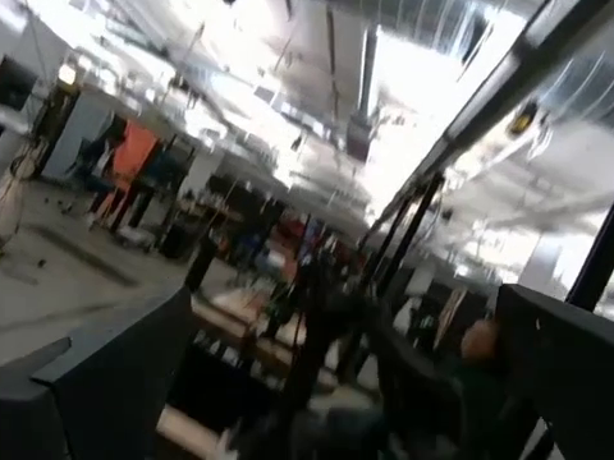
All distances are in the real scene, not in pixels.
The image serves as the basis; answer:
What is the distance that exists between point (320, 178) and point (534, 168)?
2479mm

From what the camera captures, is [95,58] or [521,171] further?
[95,58]

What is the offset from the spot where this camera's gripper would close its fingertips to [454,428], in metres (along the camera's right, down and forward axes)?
(0.170, 0.224, 0.390)

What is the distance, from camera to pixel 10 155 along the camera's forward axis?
3.80 metres

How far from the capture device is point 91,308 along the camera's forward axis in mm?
3418

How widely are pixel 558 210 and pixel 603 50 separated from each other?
9.228 feet

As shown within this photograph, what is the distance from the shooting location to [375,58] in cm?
336.9

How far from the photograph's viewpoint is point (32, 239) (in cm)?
421.9

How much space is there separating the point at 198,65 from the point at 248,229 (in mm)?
2140

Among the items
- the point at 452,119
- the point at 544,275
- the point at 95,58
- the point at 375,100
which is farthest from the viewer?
the point at 95,58

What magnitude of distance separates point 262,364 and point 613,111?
87.43 inches

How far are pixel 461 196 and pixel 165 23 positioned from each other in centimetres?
391.6

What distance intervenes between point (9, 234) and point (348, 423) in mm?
4303

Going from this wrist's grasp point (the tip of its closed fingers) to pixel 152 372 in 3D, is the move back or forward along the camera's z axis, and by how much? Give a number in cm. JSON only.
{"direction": "back", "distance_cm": 2.4}

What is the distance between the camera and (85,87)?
17.464 feet

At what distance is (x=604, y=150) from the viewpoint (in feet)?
10.79

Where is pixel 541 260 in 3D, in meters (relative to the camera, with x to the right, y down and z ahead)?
(2.649, 0.340, 4.614)

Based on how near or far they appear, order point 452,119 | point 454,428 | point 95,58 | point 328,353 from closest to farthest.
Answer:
point 454,428, point 328,353, point 452,119, point 95,58

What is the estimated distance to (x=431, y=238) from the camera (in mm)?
5209

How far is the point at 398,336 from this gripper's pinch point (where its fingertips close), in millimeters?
501

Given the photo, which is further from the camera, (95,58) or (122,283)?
(95,58)

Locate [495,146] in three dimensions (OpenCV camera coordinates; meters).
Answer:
(1.670, -0.741, 3.638)

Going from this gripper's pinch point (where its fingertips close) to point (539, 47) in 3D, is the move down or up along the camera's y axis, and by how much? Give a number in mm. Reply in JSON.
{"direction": "up", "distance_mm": 694}

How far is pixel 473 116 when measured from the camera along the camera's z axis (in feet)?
7.46

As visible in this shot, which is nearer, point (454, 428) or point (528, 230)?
point (454, 428)

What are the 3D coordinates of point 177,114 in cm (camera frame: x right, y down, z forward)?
(-171.9, -153.2, 550.2)

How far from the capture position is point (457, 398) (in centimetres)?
50.8
